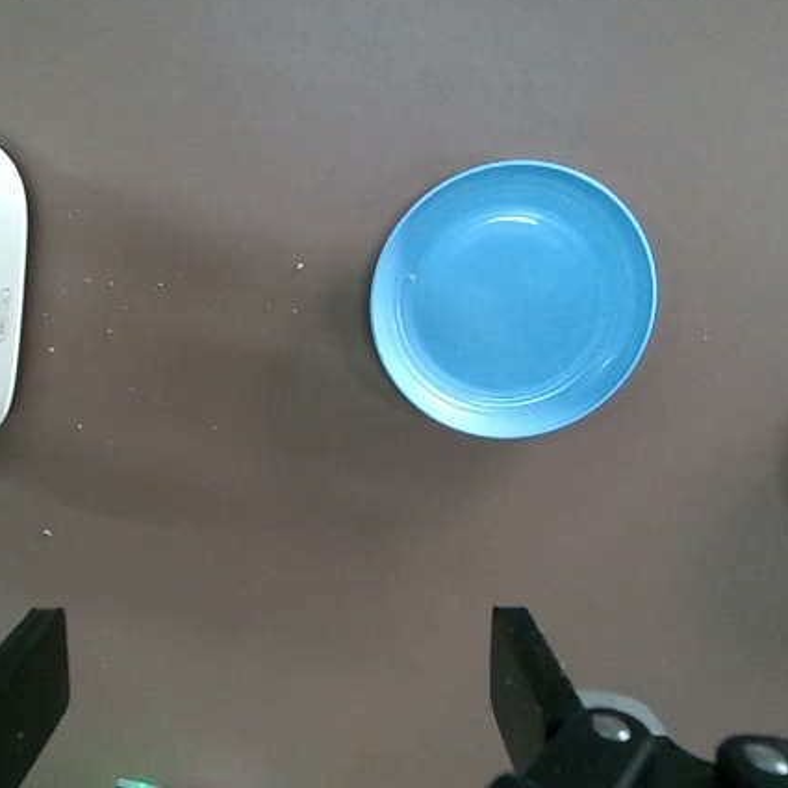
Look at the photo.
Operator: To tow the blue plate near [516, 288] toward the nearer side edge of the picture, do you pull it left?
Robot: No.
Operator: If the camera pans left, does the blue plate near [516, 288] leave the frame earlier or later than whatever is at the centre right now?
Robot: Earlier.
